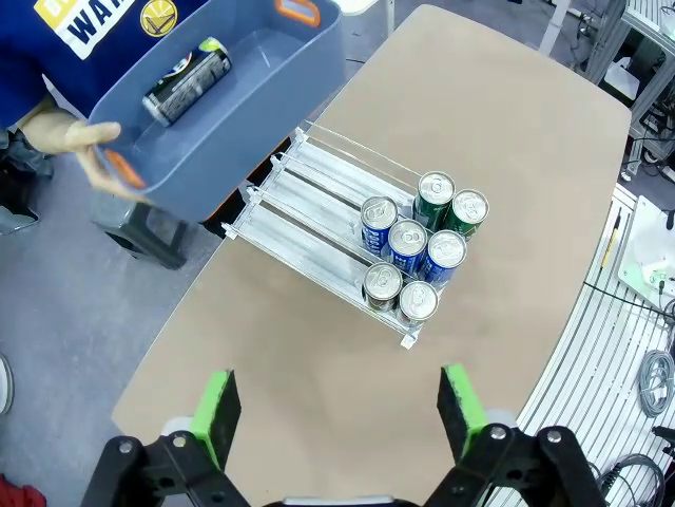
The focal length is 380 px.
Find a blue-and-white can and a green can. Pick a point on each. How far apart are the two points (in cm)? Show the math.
Blue-and-white can: pixel (446, 250), depth ≈ 48.2 cm
Green can: pixel (435, 187), depth ≈ 51.0 cm
Gap in the image plane ≈ 8.8 cm
Depth gap = 51.0 − 48.2 = 2.8 cm
Distance = √(gap in the image plane² + depth gap²) = √(8.8² + 2.8²) = 9.2 cm
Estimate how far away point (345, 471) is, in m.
0.544
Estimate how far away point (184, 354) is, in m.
0.622
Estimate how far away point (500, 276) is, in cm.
60.7
